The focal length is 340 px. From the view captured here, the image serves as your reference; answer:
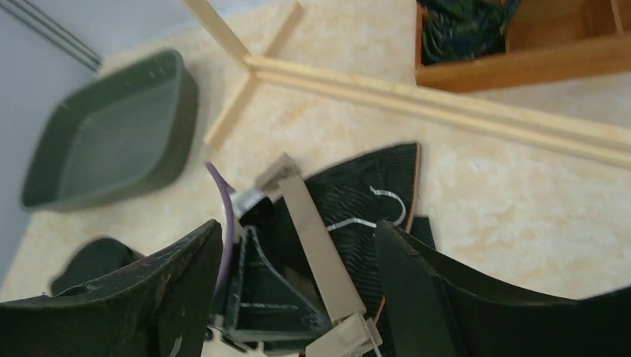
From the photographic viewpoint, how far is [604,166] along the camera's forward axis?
0.978ft

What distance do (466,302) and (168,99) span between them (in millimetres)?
642

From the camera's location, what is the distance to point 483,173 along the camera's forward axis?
0.338 meters

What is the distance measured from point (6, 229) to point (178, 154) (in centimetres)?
46.1

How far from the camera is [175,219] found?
486 millimetres

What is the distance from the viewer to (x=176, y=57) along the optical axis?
54.2cm

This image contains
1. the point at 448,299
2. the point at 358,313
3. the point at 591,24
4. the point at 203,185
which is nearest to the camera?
the point at 448,299

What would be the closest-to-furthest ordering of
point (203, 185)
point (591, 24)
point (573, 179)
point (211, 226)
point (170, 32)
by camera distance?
1. point (211, 226)
2. point (573, 179)
3. point (591, 24)
4. point (203, 185)
5. point (170, 32)

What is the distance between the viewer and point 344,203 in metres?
0.361

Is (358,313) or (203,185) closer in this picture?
(358,313)

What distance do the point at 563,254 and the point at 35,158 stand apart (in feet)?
2.688

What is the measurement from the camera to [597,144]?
0.963 ft

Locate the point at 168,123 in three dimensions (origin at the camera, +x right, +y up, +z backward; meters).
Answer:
(-0.211, 0.079, -0.479)

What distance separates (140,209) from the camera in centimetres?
52.7

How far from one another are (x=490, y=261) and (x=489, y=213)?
4.6cm

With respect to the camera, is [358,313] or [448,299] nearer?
[448,299]

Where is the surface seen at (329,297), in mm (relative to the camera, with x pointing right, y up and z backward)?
(12, -107, -300)

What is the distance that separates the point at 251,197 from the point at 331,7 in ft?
1.137

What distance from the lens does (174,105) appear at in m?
0.492

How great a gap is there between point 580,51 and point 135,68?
2.119ft

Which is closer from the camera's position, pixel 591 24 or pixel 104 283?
pixel 104 283

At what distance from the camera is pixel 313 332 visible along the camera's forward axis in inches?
10.51

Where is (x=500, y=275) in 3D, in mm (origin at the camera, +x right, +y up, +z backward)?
(164, -86, -297)
